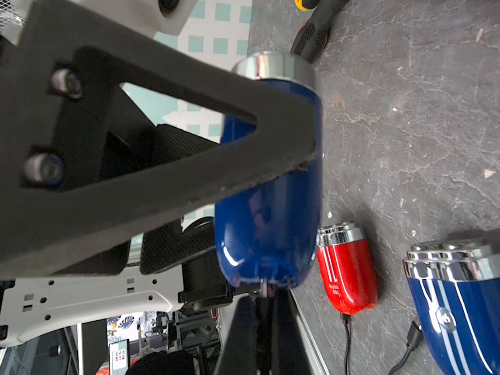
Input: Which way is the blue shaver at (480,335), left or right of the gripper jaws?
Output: Confirmed: right.
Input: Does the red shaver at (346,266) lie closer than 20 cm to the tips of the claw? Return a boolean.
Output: true
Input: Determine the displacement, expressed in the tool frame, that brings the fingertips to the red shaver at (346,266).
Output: In the end effector's own frame, reaching the red shaver at (346,266) takes a move of 7.2 cm right, 10.1 cm down and 11.9 cm forward.
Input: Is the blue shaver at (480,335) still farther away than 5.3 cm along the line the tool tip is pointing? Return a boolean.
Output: false
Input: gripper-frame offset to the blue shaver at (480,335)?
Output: You'd move 10.9 cm right, 5.2 cm down and 3.1 cm forward.
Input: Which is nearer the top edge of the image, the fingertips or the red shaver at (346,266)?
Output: The red shaver at (346,266) is nearer the top of the image than the fingertips.
